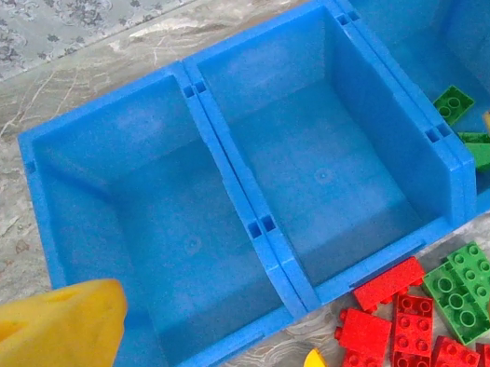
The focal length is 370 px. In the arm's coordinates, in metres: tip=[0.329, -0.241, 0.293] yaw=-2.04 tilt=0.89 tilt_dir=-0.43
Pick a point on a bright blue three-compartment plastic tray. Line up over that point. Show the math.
Bright blue three-compartment plastic tray: pixel (246, 183)
Spot straight below the gripper: (320, 323)
Offset right in the picture: about -0.053 m
Offset up in the picture: about 0.095 m
Picture right, in the arm's axes = (cos(yaw), sin(yaw)) = (cos(-2.04), sin(-2.04)) = (-0.452, -0.892)
Picture up, in the arm's axes = (-sin(yaw), cos(yaw)) = (0.892, -0.452)
Move = offset right * picture right + offset up * picture up = -0.053 * (-0.452, -0.892) + 0.095 * (0.892, -0.452) = (0.109, 0.004) m
New position = tip + move = (0.329, -0.241) + (0.109, 0.004) = (0.438, -0.237) m
Length of the move = sqrt(0.109^2 + 0.004^2) = 0.109 m
Lined up before moving (within 0.02 m)? 0.109 >= 0.02, so no
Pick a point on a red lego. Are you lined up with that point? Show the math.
Red lego: pixel (393, 281)
Spot straight below the gripper: (320, 323)
Offset right in the picture: about 0.065 m
Offset up in the picture: about 0.033 m
Picture right, in the arm's axes = (cos(yaw), sin(yaw)) = (cos(-2.04), sin(-2.04)) = (-0.452, -0.892)
Picture up, in the arm's axes = (-sin(yaw), cos(yaw)) = (0.892, -0.452)
Move = offset right * picture right + offset up * picture up = 0.065 * (-0.452, -0.892) + 0.033 * (0.892, -0.452) = (0.000, -0.073) m
New position = tip + move = (0.329, -0.241) + (0.000, -0.073) = (0.329, -0.314) m
Length of the move = sqrt(0.000^2 + (-0.073)^2) = 0.073 m
Lined up (within 0.02 m)? 0.073 >= 0.02, so no
